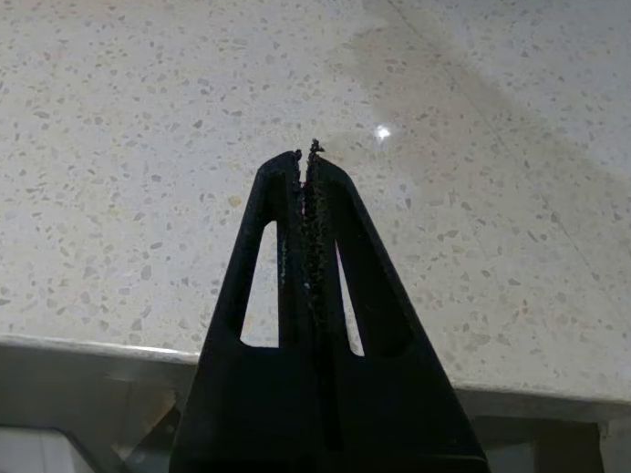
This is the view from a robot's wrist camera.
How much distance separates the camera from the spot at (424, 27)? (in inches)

The spot at (424, 27) sits about 10.8 in away.

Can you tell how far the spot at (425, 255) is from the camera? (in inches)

That's 8.7 in.

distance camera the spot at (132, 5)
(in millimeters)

About 255 mm from the camera.

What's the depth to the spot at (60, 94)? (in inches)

Maybe 9.0 in.

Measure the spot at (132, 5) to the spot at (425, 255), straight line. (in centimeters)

approx 17.1 cm

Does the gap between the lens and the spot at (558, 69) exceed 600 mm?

nope

